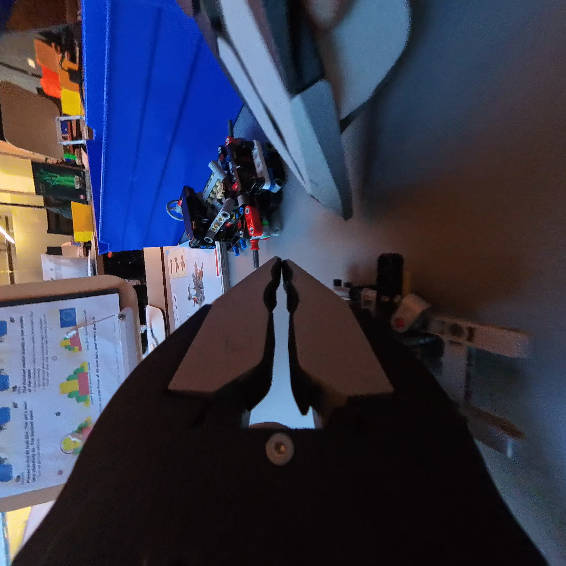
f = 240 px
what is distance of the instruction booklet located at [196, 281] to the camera 0.318 meters
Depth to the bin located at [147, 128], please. 0.198 meters
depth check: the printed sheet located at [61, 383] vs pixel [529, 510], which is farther The printed sheet located at [61, 383]
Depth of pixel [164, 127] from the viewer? 0.203 meters
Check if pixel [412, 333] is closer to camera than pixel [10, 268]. Yes
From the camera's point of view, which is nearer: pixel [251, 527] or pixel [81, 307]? Pixel [251, 527]
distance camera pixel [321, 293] 0.102 meters
